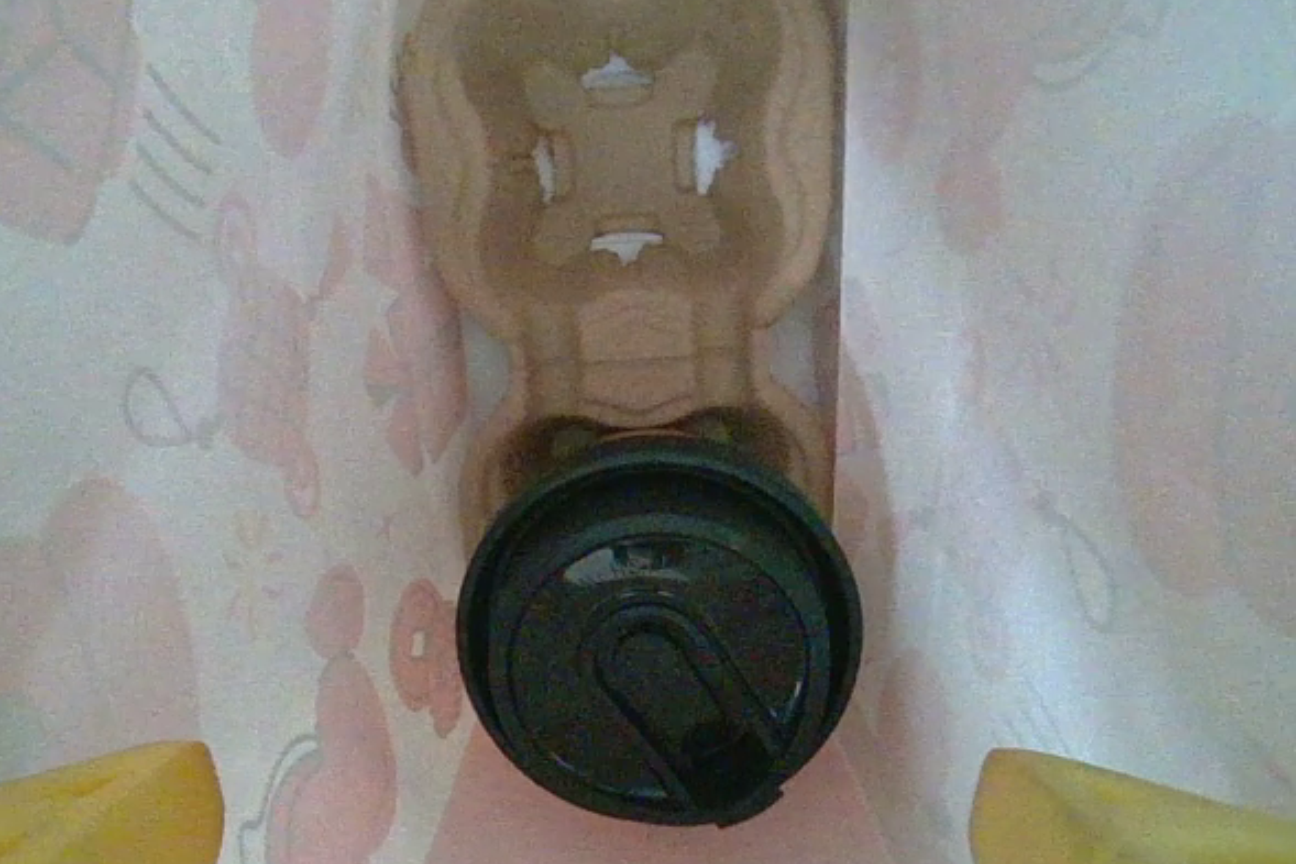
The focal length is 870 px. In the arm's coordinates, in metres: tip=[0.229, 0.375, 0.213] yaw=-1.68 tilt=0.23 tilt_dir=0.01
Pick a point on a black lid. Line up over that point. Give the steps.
Black lid: pixel (663, 605)
Where the gripper would land: (610, 555)
Gap right in the image ≈ 0.010 m
Gap up in the image ≈ -0.011 m
Image right, in the arm's axes = (cos(yaw), sin(yaw)) = (cos(-1.68), sin(-1.68)) = (-0.109, -0.994)
Image up, in the arm's axes = (-sin(yaw), cos(yaw)) = (0.994, -0.109)
Move = gap right * image right + gap up * image up = 0.010 * (-0.109, -0.994) + (-0.011) * (0.994, -0.109) = (-0.012, -0.009) m
Goal = tip + move = (0.229, 0.375) + (-0.012, -0.009) = (0.217, 0.366) m
Length of the move = sqrt((-0.012)^2 + (-0.009)^2) = 0.015 m
Lined up to begin with (within 0.02 m)? 0.015 < 0.02, so yes
